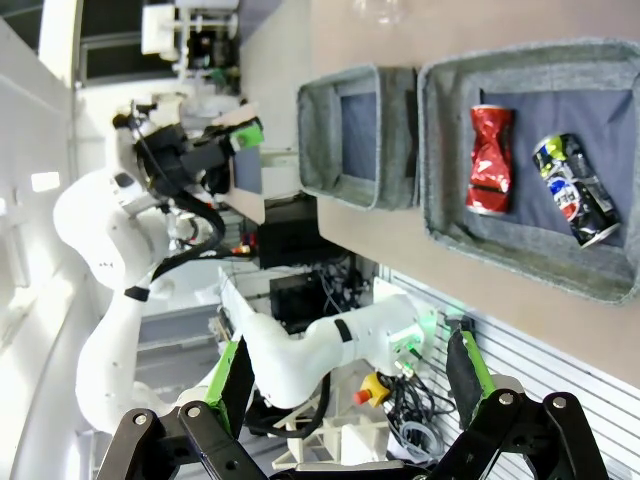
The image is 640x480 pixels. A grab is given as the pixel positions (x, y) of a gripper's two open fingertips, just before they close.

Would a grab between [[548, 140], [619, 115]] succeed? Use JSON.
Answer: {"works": false, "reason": "finger_hits_object"}

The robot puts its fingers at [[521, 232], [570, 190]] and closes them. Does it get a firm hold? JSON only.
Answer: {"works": false, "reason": "finger_hits_object"}

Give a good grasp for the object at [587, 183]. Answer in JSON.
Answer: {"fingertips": [[554, 206], [602, 170]]}

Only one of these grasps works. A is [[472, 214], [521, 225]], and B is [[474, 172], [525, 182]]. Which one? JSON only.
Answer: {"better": "B", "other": "slips"}

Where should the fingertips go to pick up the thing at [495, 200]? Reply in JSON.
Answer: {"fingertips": [[469, 133], [527, 131]]}

